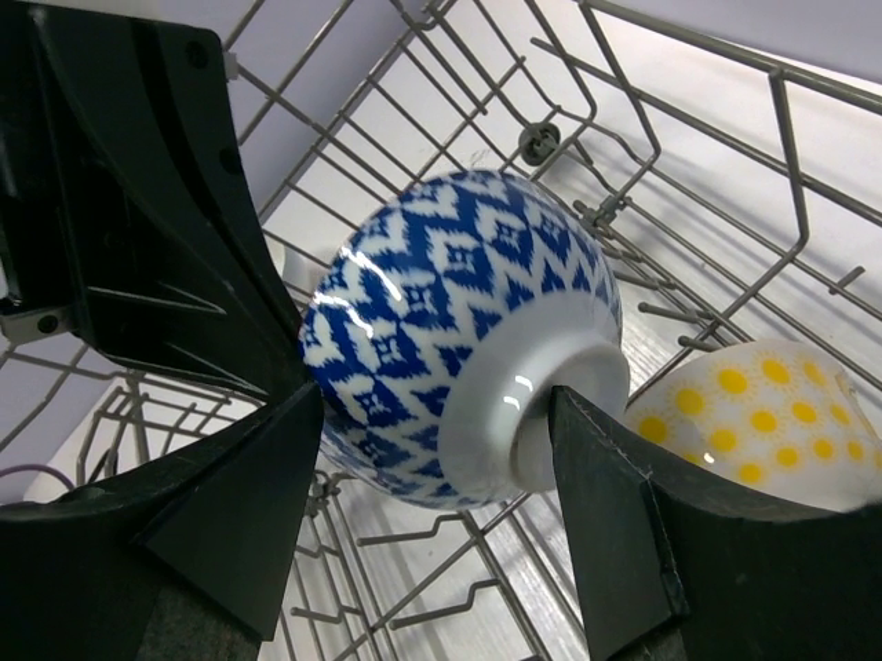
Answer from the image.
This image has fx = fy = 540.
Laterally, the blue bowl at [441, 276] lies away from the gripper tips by 0.003 m to the right.
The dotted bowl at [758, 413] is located 0.113 m from the end effector's fingertips.
